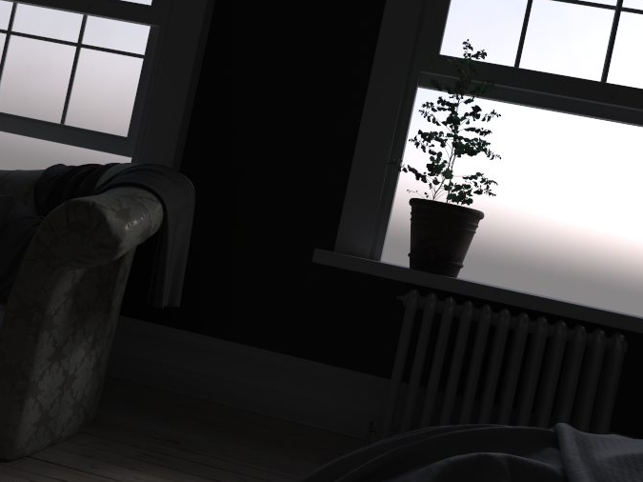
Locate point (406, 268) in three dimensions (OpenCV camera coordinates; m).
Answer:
(0.41, 0.13, 4.09)

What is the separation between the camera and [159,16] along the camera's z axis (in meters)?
4.48

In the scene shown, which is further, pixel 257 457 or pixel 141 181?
pixel 257 457

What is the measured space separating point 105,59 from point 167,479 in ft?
8.17

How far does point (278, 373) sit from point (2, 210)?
1.64 m

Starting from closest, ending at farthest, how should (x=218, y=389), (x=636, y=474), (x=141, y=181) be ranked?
(x=636, y=474), (x=141, y=181), (x=218, y=389)

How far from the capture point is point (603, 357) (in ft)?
13.9

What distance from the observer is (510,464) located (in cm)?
136

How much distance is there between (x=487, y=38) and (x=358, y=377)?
1851mm

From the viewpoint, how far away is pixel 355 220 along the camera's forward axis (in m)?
4.28

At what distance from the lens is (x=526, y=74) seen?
4202mm

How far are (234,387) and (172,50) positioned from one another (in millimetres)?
1807

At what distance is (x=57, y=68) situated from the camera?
15.3ft

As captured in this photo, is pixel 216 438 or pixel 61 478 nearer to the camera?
pixel 61 478

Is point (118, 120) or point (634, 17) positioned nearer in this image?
point (634, 17)

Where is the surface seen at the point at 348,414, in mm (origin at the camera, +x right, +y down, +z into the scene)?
(137, 894, 4372)

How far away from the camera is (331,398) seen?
440cm

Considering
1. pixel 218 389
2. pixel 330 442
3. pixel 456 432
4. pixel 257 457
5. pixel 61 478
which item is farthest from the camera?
pixel 218 389

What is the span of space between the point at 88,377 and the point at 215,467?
2.03 ft

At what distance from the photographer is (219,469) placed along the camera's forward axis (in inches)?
132

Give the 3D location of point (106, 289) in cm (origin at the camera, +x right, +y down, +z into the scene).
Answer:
(-85, 19, 331)

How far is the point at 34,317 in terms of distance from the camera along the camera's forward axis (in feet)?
9.47

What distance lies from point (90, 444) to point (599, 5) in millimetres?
3137
